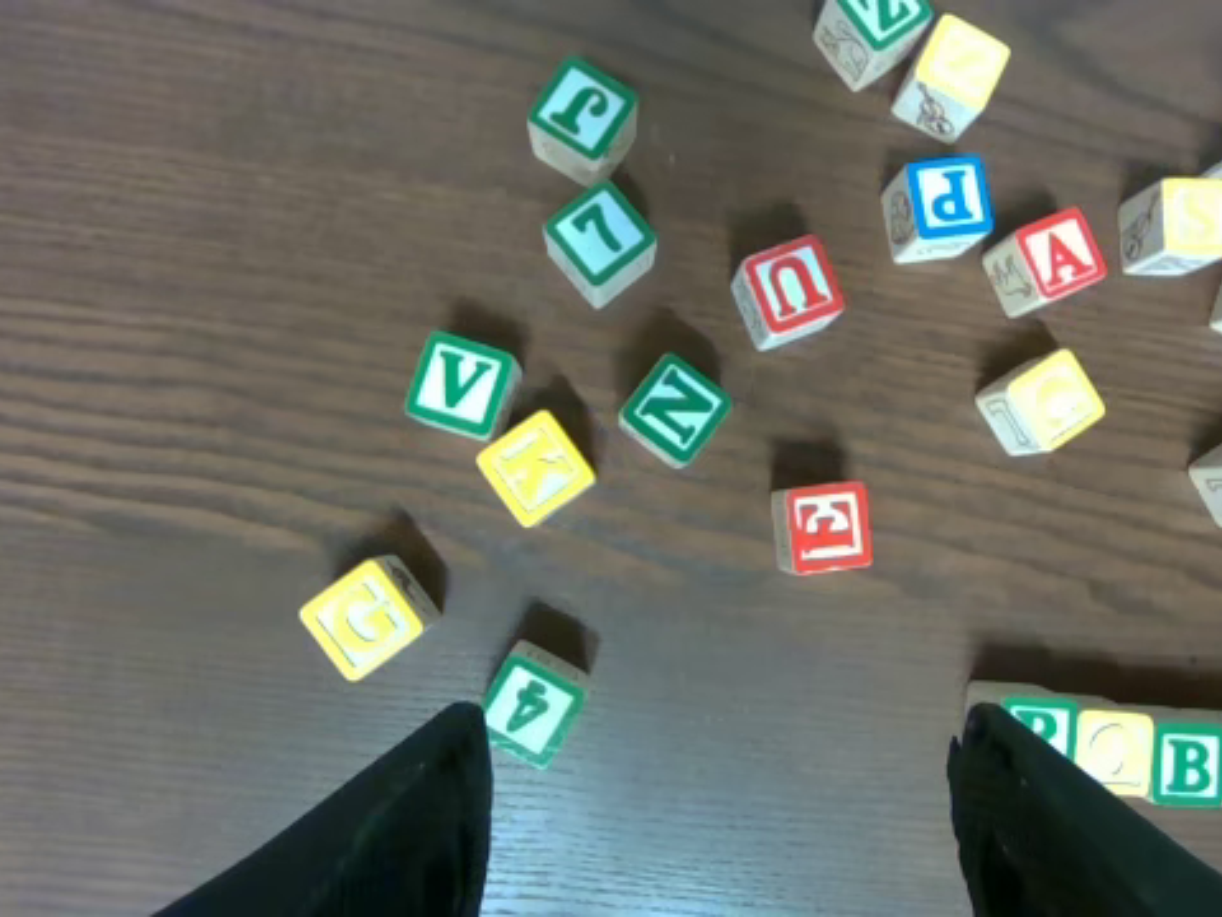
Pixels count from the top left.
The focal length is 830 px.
Width across the yellow block located at [538, 472], please. [metres]
Answer: 0.030
Determine whether the red-lettered cube located at [787, 291] is narrower than 0.05 metres. Write 1 for yes and 0 for no.
Answer: 1
Looking at the green block located at [678, 406], how wide is it in metres?
Answer: 0.030
